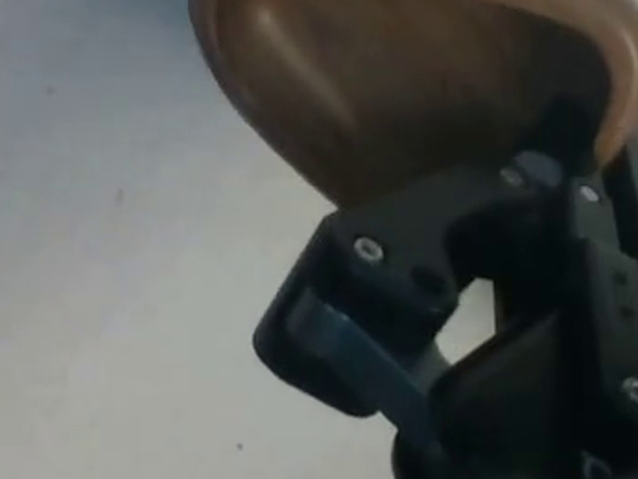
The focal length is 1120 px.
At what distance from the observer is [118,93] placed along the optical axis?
299mm

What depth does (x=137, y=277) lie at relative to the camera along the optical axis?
0.334 meters

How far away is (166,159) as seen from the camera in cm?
31.4

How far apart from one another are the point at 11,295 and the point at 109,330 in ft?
0.103

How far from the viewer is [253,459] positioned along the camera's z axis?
0.395m

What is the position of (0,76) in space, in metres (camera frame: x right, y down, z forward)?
(-0.076, -0.039, 0.286)

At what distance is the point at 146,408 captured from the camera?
0.365 metres

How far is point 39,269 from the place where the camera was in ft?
1.059

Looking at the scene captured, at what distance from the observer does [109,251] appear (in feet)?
1.070

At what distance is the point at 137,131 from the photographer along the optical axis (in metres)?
0.307

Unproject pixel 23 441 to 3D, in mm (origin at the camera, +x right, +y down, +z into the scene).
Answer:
(-92, 63, 357)

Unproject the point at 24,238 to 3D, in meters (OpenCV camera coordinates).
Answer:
(-0.079, 0.000, 0.316)

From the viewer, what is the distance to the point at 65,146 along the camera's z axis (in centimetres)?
30.3
